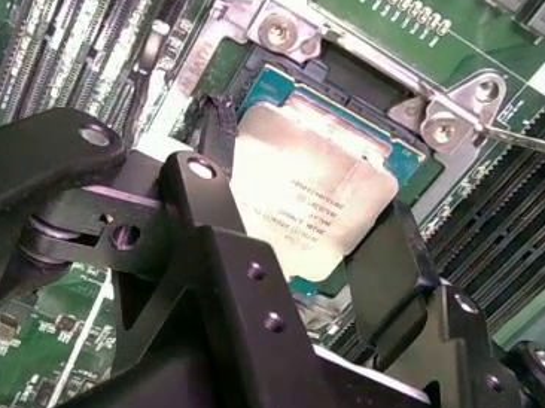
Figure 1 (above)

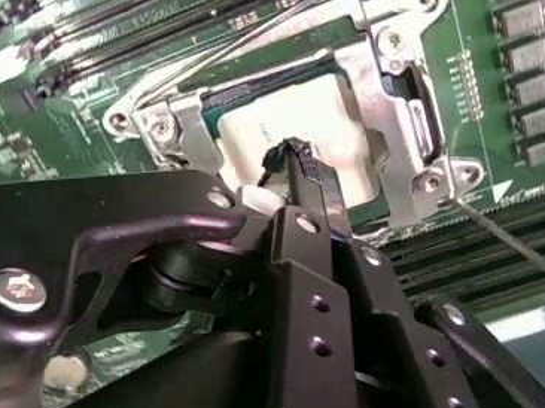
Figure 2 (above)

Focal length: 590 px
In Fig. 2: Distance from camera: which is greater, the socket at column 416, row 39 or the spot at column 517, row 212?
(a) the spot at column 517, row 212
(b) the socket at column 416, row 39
(a)
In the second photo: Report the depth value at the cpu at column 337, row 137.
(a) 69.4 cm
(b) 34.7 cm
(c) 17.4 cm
(c)
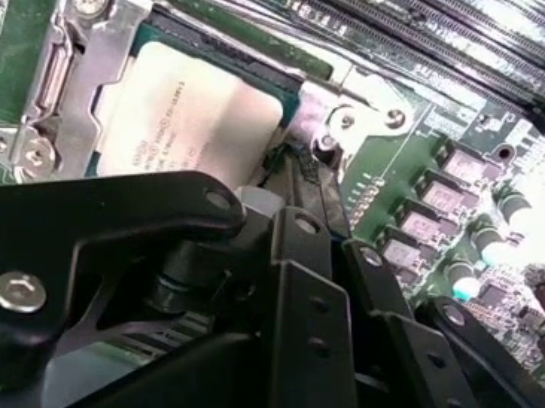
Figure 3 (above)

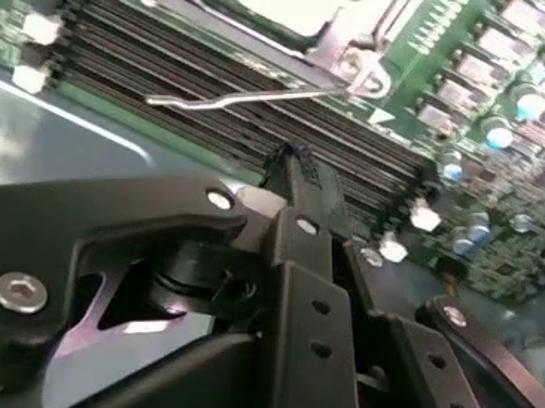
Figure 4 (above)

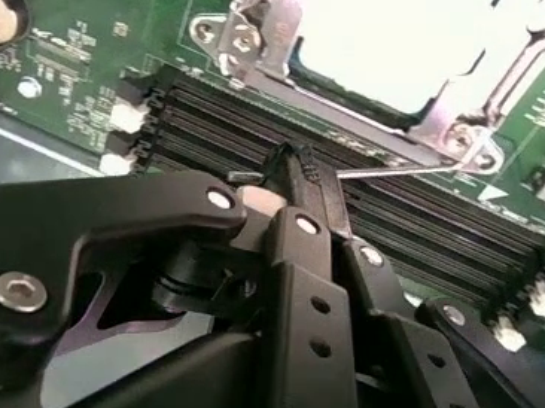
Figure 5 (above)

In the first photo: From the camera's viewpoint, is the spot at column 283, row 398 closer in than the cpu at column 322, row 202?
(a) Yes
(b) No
(a)
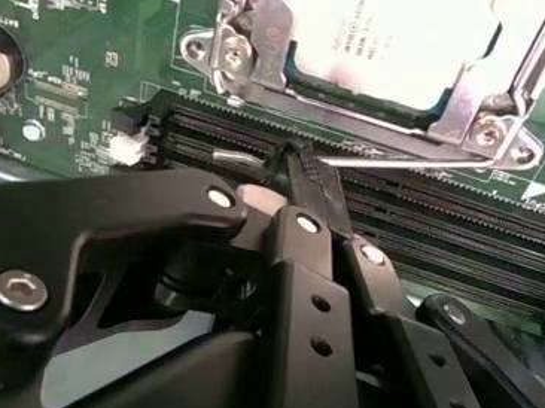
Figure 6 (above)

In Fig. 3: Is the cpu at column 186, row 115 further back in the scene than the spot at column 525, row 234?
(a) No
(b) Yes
(a)
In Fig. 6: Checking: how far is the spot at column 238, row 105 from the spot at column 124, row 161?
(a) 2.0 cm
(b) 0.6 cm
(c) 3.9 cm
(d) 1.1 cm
(c)
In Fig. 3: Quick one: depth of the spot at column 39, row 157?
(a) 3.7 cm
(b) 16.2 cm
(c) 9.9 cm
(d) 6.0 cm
(b)
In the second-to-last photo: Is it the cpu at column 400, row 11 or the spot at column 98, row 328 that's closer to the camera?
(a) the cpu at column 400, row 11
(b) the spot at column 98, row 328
(b)
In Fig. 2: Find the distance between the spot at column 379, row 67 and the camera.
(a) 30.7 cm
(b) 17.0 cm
(b)
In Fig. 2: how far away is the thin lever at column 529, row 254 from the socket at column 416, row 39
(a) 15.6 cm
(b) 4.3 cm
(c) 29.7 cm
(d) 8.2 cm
(d)
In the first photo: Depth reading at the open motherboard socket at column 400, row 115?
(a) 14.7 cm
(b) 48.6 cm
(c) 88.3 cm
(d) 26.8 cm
(a)
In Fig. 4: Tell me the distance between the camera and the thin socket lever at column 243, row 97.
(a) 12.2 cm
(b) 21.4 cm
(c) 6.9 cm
(b)
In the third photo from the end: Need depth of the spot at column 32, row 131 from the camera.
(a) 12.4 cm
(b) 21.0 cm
(b)
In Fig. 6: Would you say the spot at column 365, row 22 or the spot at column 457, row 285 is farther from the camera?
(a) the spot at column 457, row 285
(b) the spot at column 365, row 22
(a)
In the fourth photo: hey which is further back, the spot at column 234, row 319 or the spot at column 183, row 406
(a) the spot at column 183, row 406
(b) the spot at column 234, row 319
(b)
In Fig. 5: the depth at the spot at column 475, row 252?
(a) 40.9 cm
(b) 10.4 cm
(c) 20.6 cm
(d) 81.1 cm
(c)
